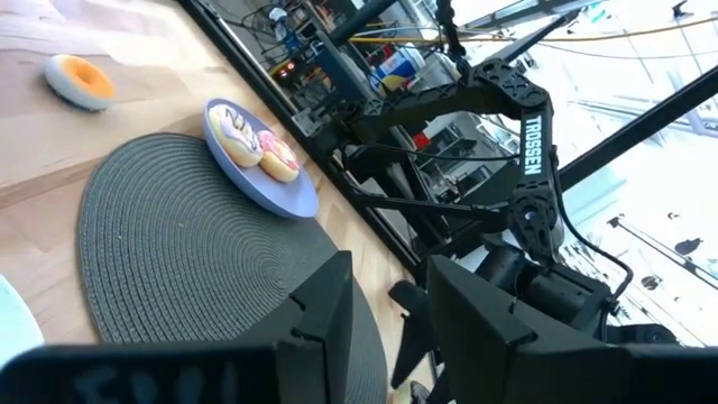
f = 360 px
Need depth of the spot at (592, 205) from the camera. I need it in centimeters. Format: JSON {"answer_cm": 283.8}
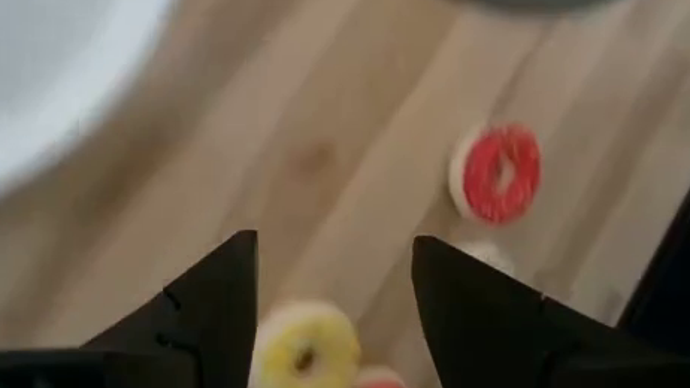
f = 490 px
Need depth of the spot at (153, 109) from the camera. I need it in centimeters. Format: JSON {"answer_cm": 17.1}
